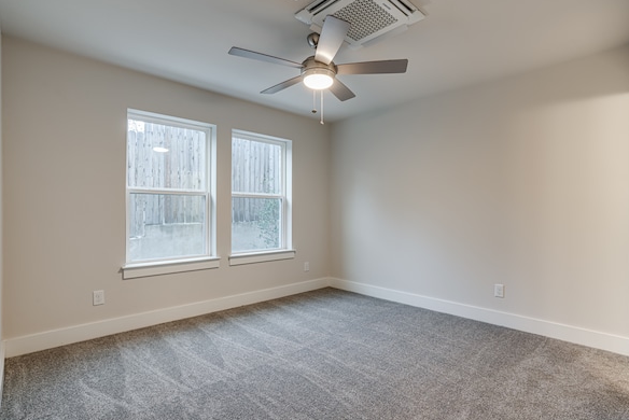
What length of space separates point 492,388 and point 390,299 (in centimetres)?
205

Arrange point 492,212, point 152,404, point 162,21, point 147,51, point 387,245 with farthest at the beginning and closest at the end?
1. point 387,245
2. point 492,212
3. point 147,51
4. point 162,21
5. point 152,404

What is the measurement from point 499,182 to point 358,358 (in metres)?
2.20

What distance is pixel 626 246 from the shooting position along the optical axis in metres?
2.58

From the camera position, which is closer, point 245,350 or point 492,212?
point 245,350

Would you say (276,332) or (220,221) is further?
(220,221)

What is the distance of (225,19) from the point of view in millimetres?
2328

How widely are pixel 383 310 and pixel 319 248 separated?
1.46 m

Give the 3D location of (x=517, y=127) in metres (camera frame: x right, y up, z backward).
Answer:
(1.97, 0.80, -3.14)

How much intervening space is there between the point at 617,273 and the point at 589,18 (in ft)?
6.46

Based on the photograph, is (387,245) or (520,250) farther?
(387,245)

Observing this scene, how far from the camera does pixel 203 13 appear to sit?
7.42 ft

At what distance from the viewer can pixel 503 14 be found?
217 cm

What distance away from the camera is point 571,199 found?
9.31ft

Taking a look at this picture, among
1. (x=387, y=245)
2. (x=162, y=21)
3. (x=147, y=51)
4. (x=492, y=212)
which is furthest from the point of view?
(x=387, y=245)

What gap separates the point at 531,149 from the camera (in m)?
3.06

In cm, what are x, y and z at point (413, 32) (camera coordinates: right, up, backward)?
(73, 132, -243)

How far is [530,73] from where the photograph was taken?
304cm

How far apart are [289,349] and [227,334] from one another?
2.19ft

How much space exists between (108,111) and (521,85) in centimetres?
388

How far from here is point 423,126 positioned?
384 cm

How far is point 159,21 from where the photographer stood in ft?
7.74

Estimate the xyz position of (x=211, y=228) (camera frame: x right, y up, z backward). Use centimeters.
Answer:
(-117, -22, -383)
